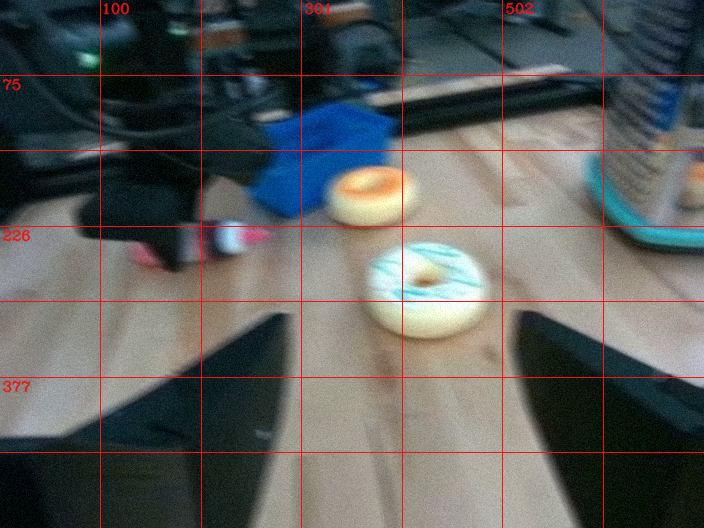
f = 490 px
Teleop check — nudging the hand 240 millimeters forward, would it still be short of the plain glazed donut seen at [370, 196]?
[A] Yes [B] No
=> A
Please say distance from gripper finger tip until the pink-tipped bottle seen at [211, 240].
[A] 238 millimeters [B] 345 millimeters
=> B
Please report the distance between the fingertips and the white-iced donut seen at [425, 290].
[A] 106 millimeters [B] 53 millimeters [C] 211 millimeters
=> C
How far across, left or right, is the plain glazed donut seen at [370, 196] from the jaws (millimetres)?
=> left by 7 millimeters
